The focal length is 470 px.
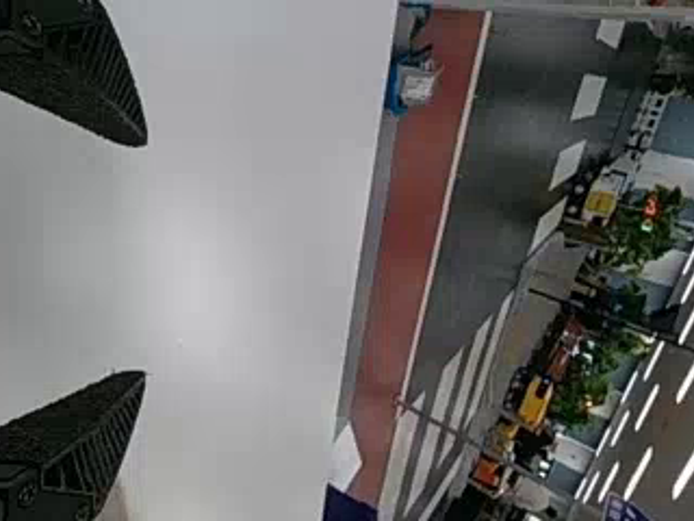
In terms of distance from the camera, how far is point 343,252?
0.580 meters

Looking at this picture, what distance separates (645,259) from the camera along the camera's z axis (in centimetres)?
855.8

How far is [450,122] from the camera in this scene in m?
2.915

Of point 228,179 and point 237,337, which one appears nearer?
point 228,179

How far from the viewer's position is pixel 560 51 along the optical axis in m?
4.488

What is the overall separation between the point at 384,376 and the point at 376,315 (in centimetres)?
53.2

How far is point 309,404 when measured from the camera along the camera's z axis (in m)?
0.640

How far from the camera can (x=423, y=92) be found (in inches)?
81.71

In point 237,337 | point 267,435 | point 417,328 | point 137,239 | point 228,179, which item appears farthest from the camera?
point 417,328

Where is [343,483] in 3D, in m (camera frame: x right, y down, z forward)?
(-0.021, 1.255, 2.646)

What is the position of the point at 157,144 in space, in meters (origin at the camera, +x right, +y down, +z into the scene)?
(-0.130, -0.079, 0.316)

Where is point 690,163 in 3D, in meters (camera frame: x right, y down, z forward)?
(6.947, -1.957, 9.668)

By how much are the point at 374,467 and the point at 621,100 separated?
8.170 metres

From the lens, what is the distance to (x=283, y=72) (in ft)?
1.285

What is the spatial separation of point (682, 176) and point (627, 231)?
245.7cm

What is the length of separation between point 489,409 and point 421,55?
6774 mm

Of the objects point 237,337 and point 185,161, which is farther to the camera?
point 237,337

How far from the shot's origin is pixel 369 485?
4056 mm

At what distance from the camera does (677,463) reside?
20.062 ft

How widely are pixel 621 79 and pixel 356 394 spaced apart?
24.656 feet

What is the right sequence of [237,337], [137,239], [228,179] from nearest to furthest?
[137,239]
[228,179]
[237,337]

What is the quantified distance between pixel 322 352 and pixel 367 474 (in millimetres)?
3828

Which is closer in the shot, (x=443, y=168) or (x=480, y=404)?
(x=443, y=168)
